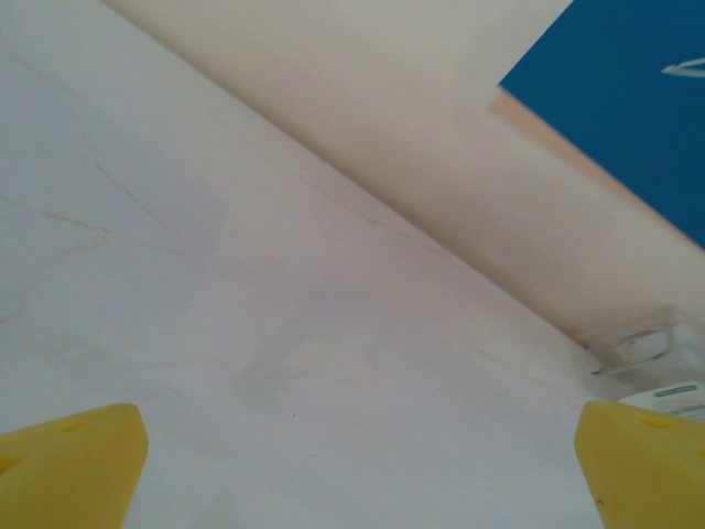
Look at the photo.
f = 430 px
right of the claw: the label?
Yes.

The label: still ahead of the fingertips after they advance 0.26 metres in the direction they face?
No.

